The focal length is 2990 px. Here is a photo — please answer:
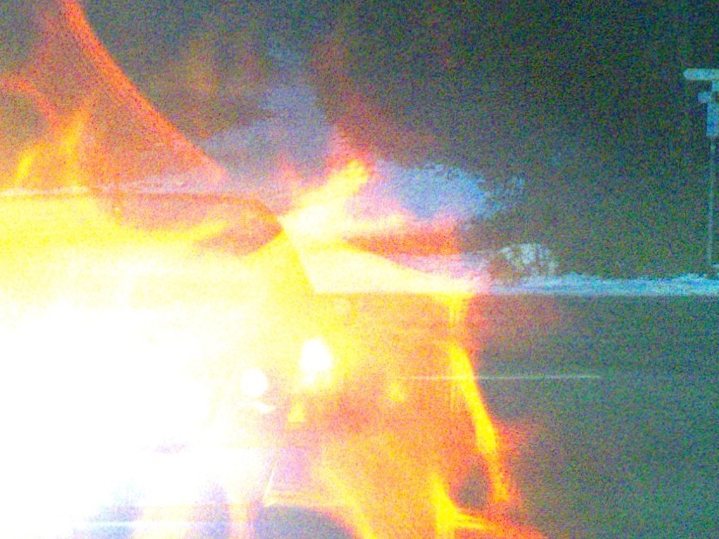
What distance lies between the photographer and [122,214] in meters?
9.57

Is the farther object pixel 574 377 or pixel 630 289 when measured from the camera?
pixel 630 289

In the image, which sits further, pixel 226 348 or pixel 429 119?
pixel 429 119

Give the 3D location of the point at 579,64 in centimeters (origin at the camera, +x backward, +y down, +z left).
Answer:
(-5670, -386, -416)

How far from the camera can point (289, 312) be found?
954 cm

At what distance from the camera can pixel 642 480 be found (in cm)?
1541

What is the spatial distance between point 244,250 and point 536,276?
104 ft

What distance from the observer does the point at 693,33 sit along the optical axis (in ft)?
167

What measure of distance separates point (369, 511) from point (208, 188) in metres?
1.15

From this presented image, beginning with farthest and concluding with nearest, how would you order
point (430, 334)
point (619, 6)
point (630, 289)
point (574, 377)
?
1. point (619, 6)
2. point (630, 289)
3. point (574, 377)
4. point (430, 334)

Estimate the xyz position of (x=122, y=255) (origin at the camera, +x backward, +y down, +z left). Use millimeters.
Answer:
(-9643, -42, 766)

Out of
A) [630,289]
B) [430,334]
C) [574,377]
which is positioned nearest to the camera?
[430,334]

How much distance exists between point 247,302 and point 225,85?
69 cm

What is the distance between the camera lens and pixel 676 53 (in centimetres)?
5072

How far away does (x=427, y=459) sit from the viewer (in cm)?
933

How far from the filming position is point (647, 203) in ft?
136

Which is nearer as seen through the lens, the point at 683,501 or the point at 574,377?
the point at 683,501

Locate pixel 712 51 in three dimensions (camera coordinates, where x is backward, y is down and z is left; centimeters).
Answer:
(-4504, -325, -529)

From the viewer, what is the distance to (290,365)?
9578mm

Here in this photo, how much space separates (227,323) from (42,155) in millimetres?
790

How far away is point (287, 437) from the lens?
953 centimetres

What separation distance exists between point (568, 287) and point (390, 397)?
30.2 m

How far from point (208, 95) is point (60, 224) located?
0.63 m
